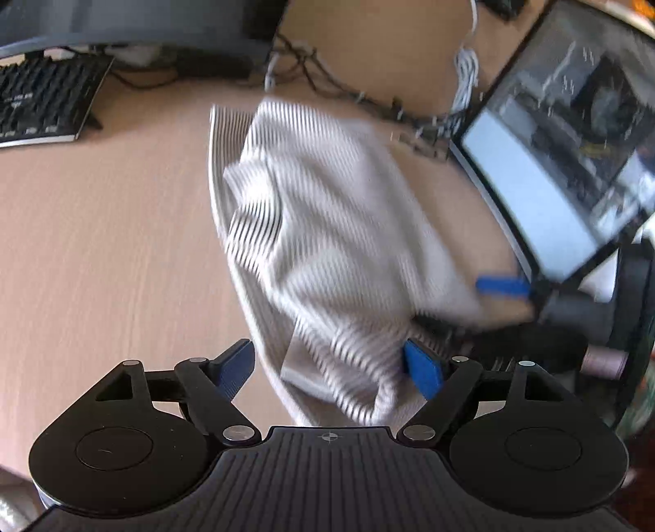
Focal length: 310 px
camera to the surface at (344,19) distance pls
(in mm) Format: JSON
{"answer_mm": 350}
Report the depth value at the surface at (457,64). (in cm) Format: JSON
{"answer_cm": 42.2}
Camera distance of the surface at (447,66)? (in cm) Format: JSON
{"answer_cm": 42.9}
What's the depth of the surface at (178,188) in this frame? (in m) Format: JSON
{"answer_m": 0.220}
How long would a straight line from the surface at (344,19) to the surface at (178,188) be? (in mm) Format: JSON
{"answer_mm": 370}
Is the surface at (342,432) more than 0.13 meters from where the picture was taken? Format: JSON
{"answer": false}
